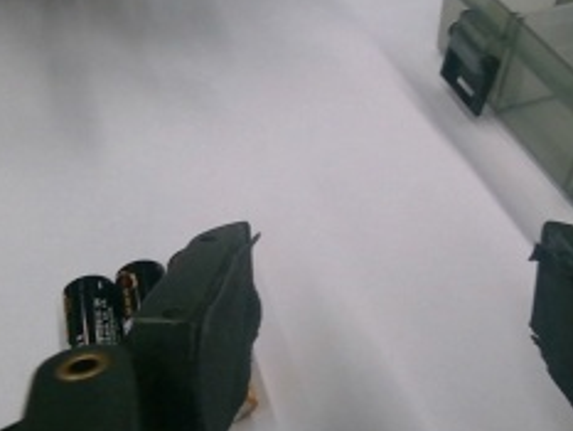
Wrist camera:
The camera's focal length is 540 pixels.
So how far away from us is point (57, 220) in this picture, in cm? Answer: 18.9
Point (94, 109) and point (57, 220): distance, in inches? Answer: 2.3
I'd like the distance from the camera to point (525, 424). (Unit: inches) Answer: 5.1
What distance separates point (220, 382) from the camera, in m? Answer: 0.077
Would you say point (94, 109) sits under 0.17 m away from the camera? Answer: No
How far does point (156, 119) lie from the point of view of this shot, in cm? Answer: 21.9
